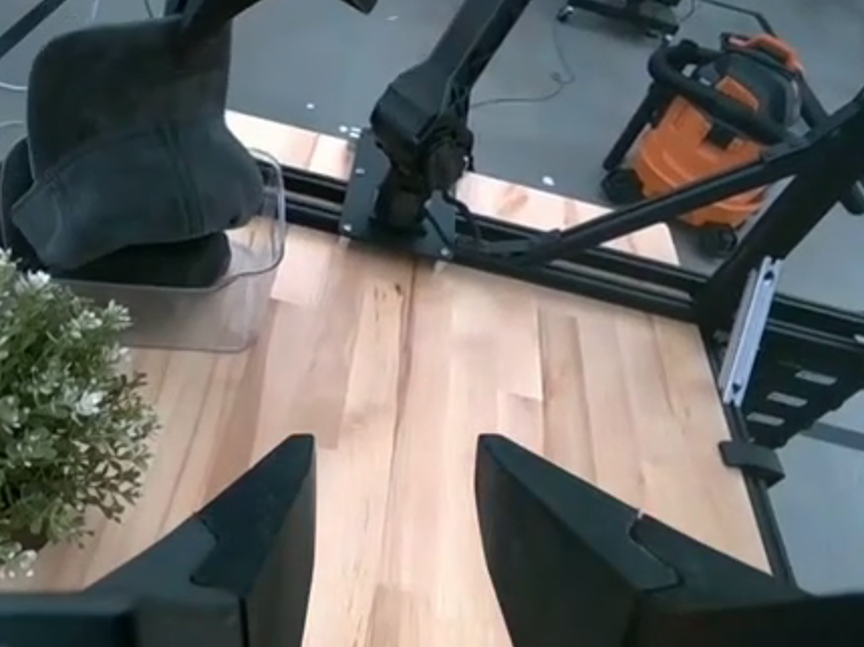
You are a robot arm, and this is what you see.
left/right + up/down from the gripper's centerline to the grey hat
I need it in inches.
left by 6.0; up by 0.5
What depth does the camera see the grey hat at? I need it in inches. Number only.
18.9
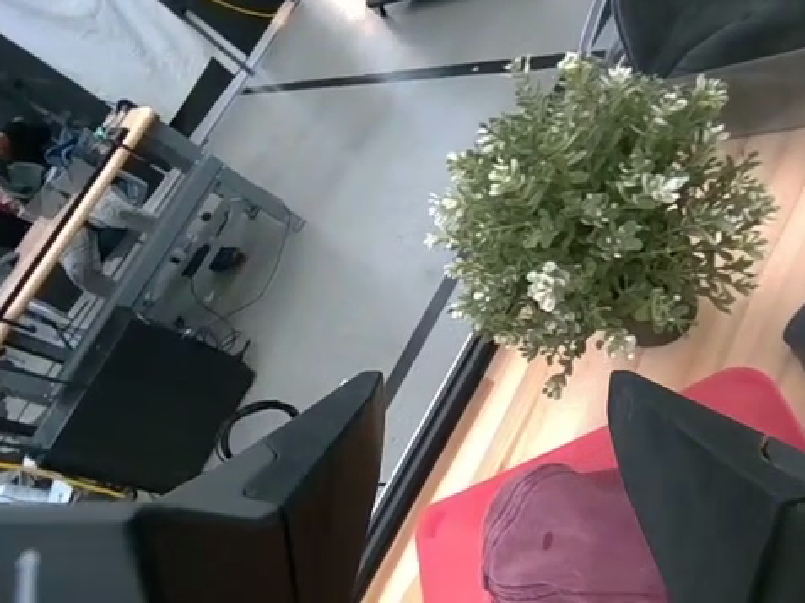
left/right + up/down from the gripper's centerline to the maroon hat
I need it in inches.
right by 2.2; down by 7.1
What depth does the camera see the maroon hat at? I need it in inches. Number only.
12.0
